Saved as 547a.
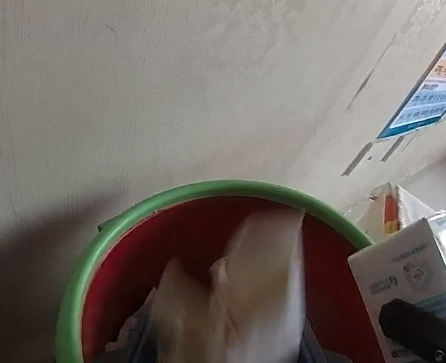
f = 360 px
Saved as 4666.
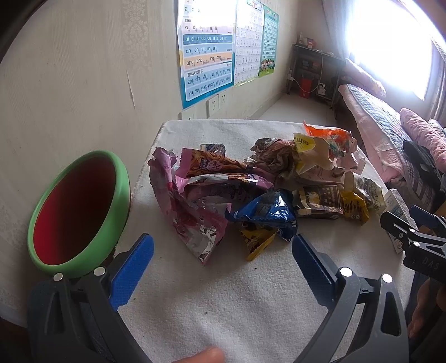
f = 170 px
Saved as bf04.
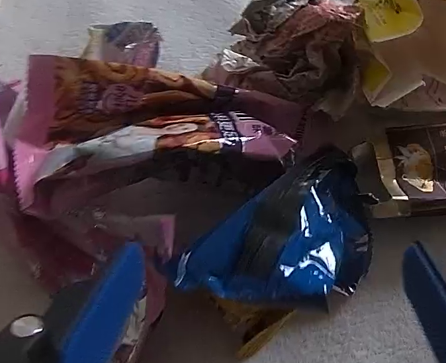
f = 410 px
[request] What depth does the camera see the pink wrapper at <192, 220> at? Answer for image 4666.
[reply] approximately 207 mm
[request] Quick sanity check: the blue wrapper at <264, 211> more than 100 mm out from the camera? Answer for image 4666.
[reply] yes
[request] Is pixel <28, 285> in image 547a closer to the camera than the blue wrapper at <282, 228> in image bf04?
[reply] no
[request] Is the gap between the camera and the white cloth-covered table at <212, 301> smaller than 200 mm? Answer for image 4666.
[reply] yes
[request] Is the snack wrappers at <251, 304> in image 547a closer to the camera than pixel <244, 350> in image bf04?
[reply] yes
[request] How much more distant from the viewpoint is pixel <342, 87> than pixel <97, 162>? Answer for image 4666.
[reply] approximately 966 mm
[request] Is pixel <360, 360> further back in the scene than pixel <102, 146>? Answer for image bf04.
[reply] yes
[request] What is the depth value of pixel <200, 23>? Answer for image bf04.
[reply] approximately 265 mm
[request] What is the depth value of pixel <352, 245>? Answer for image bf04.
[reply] approximately 183 mm
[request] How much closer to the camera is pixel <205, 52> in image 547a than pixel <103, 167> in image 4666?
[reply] 49 mm
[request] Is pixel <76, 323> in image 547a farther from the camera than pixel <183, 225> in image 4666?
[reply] no
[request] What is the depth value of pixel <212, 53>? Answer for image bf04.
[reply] approximately 252 mm
